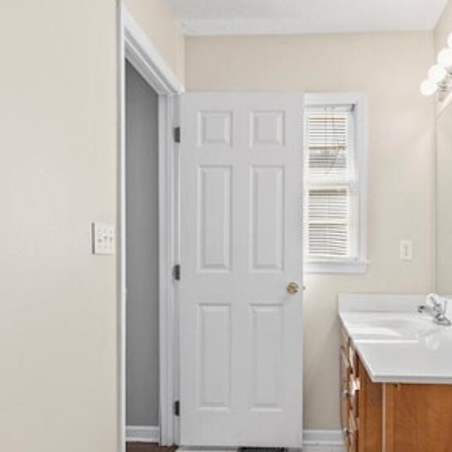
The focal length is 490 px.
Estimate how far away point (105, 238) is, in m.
1.862
